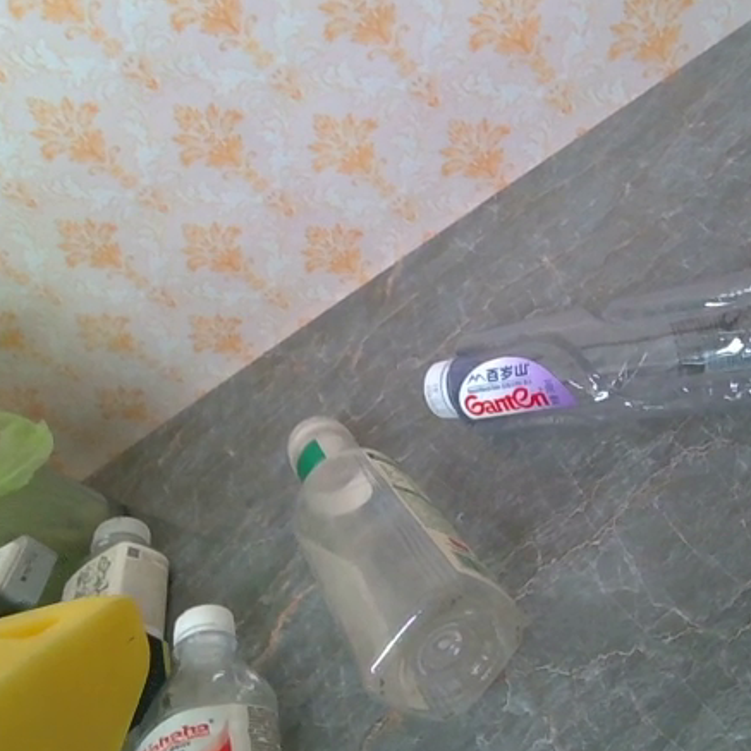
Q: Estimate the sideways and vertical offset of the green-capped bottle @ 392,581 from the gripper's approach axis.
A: 3.4 cm left, 12.3 cm down.
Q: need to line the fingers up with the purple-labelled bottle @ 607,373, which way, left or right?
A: Right.
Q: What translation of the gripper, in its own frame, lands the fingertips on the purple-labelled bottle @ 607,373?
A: 5.6 cm right, 5.4 cm down, 19.4 cm forward.
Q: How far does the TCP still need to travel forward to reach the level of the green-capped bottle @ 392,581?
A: 14.1 cm.
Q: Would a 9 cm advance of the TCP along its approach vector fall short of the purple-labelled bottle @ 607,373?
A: Yes.
